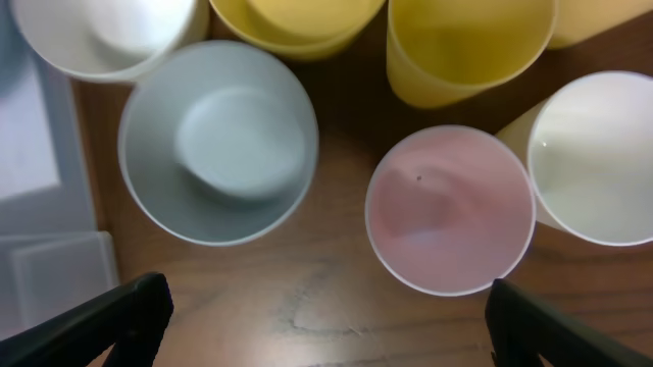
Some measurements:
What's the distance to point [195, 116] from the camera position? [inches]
Point [195, 116] sits about 9.4 inches away.
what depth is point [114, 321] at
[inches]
It's roughly 2.9 inches from the lens.
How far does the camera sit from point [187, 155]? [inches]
Estimated at 9.4 inches.
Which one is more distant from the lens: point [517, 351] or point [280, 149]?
Point [280, 149] is farther.
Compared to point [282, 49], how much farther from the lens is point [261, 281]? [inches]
Around 1.6 inches deeper.
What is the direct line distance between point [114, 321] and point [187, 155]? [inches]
It's about 7.1 inches.
